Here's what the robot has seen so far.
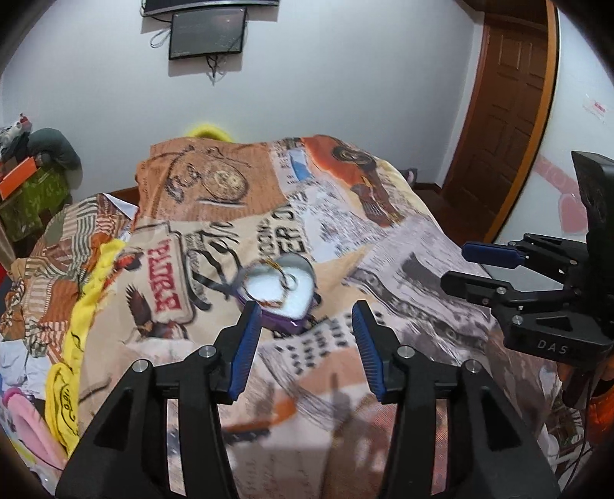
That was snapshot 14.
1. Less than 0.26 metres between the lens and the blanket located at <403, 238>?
no
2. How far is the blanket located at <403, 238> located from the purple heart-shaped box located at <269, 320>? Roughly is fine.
Around 0.27 metres, point to point.
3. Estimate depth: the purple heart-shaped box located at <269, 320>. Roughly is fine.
Maybe 0.25 metres.
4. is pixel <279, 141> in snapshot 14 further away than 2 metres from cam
no
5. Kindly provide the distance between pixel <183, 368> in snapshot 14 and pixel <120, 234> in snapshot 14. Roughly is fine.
Estimated: 0.86 metres.
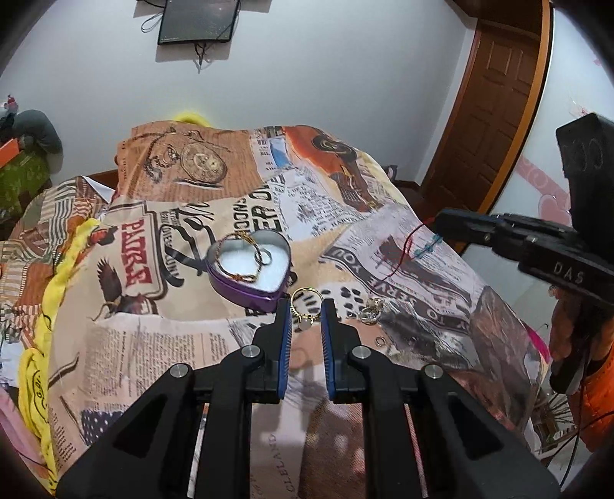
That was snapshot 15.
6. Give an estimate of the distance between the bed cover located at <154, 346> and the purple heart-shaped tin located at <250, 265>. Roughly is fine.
Straight line: 0.14 metres.
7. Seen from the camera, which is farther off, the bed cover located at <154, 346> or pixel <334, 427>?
The bed cover located at <154, 346> is more distant.
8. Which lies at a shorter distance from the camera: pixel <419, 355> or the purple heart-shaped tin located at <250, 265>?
That's pixel <419, 355>.
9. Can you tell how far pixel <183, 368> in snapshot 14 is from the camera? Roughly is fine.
About 0.07 metres.
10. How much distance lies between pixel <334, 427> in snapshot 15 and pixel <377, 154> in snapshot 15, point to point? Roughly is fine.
approx 1.99 metres
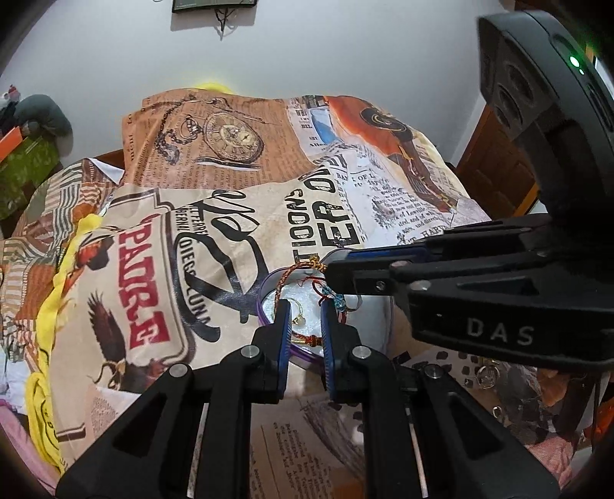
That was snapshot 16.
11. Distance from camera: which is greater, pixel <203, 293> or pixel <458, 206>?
Pixel <458, 206> is further.
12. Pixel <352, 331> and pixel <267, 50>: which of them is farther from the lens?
Pixel <267, 50> is farther.
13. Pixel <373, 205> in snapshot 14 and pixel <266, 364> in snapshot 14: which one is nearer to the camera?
pixel <266, 364> in snapshot 14
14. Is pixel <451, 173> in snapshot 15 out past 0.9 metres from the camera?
yes
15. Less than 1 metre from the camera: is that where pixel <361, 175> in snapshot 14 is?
yes
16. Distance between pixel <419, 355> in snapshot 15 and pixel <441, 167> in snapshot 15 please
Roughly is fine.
2.17 metres
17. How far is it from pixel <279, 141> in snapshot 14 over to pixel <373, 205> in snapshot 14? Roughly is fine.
I'd say 0.47 metres.
